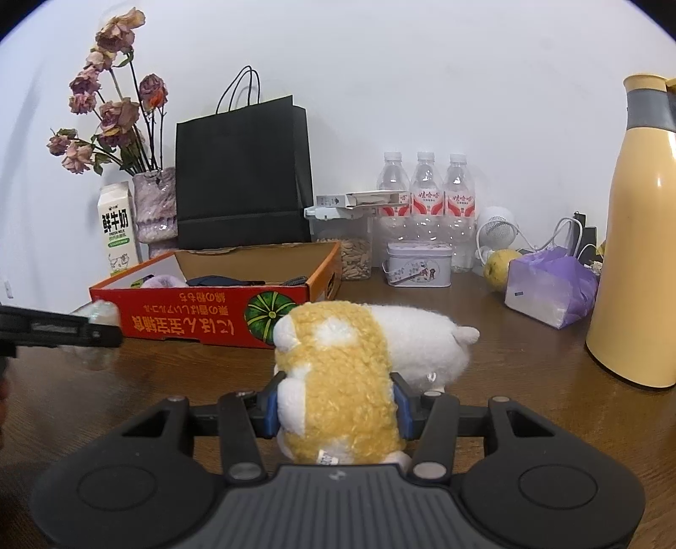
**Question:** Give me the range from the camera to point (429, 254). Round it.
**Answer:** 48 centimeters.

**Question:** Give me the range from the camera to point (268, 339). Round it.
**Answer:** 32 centimeters.

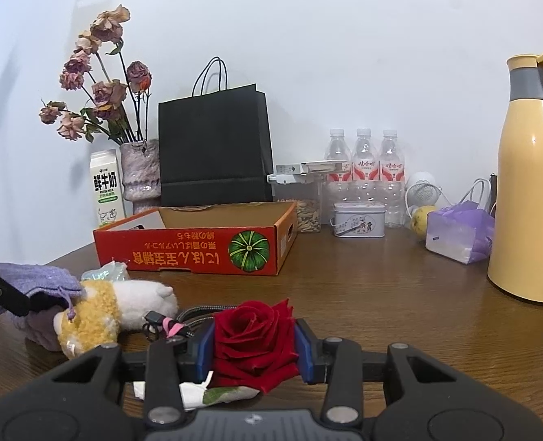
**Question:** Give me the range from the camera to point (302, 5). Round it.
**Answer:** 63 centimeters.

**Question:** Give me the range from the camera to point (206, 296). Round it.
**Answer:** 36 centimeters.

